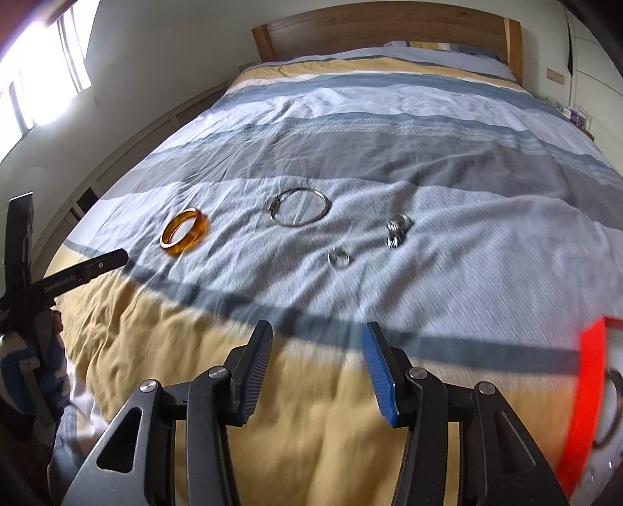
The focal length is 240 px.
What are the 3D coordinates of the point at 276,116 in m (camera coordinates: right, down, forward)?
(-0.106, -0.393, 0.539)

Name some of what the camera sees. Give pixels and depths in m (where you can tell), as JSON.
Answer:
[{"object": "bedspread", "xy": [447, 249], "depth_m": 0.194}, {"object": "single silver ring", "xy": [337, 257]}]

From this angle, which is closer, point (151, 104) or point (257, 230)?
point (257, 230)

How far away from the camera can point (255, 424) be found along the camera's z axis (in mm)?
141

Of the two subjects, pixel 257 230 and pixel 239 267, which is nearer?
pixel 239 267

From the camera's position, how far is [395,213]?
23.6cm

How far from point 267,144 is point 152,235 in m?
0.26

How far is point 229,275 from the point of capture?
0.740 ft

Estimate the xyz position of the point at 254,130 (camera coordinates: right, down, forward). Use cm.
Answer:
(-14.9, -32.0, 49.2)

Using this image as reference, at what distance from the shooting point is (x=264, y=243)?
243 mm

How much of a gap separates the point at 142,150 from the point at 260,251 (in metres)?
1.58

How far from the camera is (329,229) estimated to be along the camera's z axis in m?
0.24

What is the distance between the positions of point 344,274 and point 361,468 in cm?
15.3

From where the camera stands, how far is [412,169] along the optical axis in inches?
10.72

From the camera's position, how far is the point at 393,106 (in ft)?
1.47

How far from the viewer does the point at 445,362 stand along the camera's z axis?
0.457 feet

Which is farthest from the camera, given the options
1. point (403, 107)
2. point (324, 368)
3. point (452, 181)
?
point (403, 107)

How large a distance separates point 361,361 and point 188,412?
12.5 cm
